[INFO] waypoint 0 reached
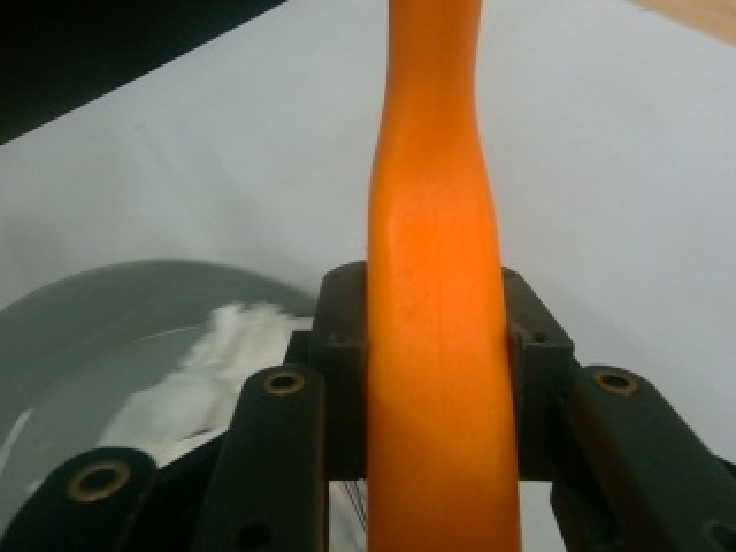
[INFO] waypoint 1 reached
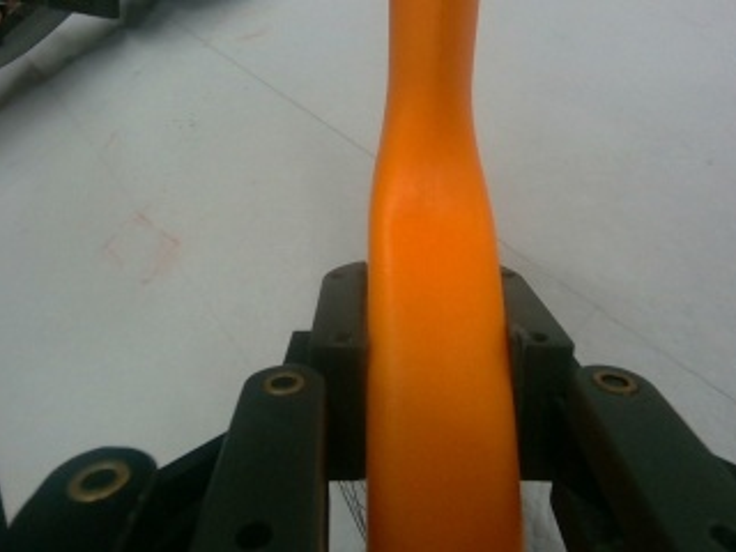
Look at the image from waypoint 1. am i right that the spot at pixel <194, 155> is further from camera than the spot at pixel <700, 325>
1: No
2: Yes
2
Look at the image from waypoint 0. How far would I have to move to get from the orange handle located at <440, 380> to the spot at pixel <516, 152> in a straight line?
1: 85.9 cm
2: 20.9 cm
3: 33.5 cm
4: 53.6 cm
2
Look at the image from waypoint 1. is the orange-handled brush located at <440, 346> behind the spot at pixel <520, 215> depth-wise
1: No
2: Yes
1
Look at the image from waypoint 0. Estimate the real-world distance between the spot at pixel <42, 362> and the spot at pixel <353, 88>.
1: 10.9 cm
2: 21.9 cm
2
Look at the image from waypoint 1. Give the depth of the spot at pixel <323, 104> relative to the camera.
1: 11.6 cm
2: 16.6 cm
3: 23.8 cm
3
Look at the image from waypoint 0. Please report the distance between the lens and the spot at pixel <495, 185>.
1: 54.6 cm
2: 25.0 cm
2
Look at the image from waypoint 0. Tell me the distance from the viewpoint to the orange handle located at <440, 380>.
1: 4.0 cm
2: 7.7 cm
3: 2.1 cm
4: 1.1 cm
2
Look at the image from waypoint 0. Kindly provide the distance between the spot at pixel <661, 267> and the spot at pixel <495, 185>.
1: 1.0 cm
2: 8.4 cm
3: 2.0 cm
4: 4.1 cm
2
